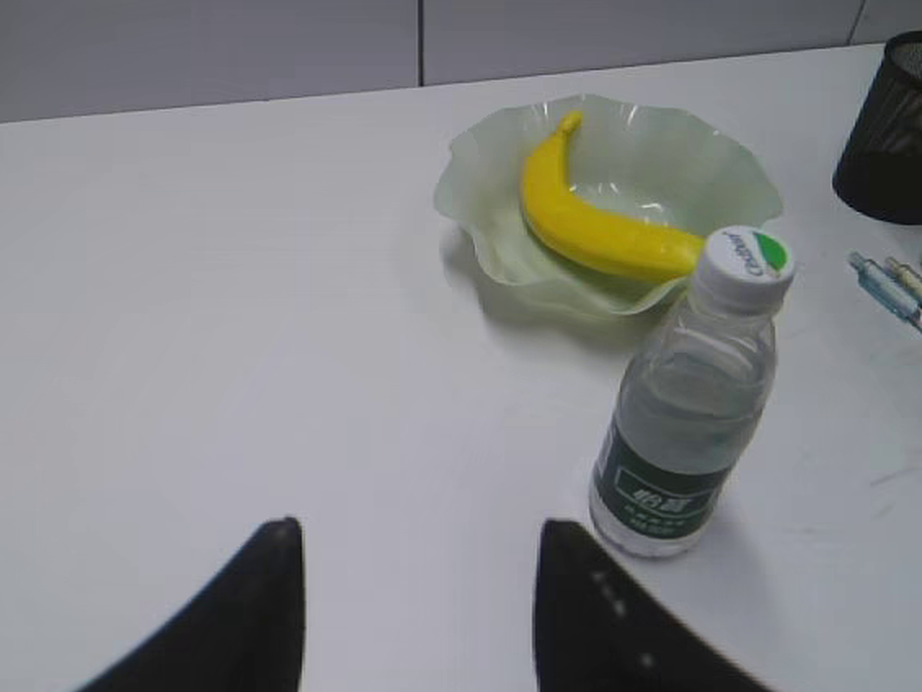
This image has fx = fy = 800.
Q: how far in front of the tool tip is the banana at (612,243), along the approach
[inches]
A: 15.0 in
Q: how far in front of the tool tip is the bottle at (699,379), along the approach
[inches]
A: 7.0 in
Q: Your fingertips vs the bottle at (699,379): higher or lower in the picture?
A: lower
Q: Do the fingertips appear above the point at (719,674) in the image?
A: yes
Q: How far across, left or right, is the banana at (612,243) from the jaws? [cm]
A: right by 12.3 cm
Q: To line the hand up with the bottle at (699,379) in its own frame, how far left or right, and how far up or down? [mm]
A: right by 107 mm; down by 38 mm
